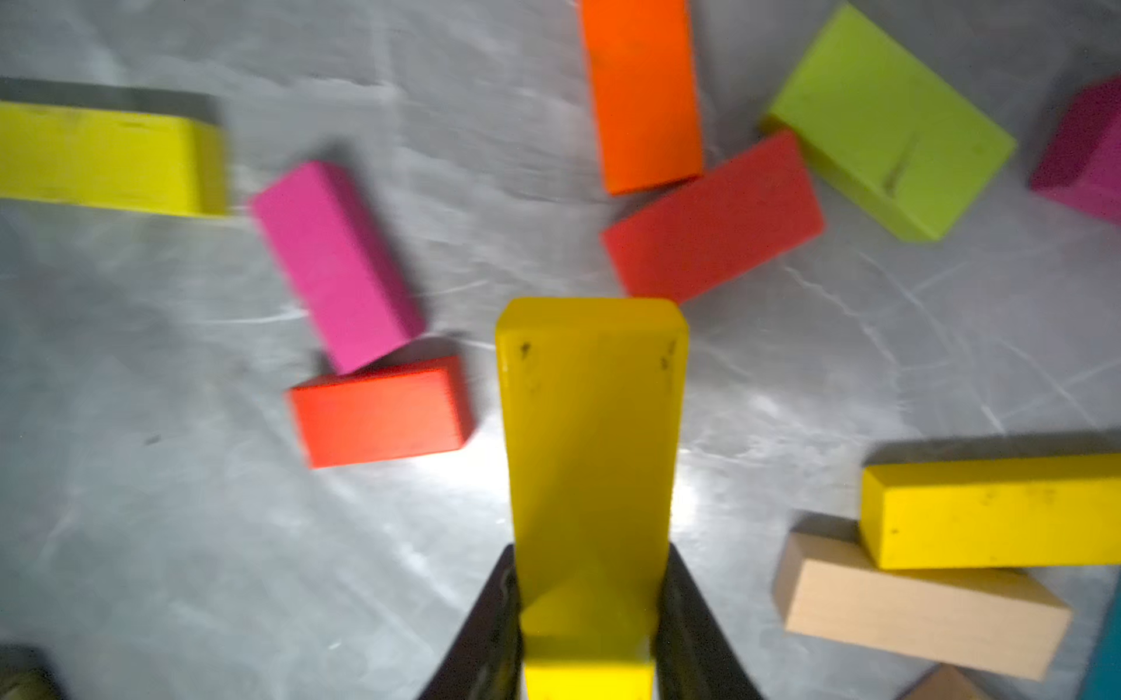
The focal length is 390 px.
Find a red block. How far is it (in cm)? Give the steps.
Pixel: (741, 214)
Edges: (694, 181), (740, 274)
Span in the image = √((740 − 694)² + (274 − 181)²) = 104 px
True span ≈ 2.9 cm
Distance from the camera = focal length × true span / span in the image = 390 × 2.9 / 104 = 10.9 cm
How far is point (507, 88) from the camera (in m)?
0.13
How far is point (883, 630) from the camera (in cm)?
14.1
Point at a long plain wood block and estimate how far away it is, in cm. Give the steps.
Pixel: (975, 618)
Edges: (912, 656), (928, 571)
Span in the image = √((928 − 912)² + (656 − 571)²) = 86 px
True span ≈ 3.1 cm
Distance from the camera = focal length × true span / span in the image = 390 × 3.1 / 86 = 14.1 cm
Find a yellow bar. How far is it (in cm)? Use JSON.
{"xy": [107, 158], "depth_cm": 12.9}
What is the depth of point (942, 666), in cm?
15.8
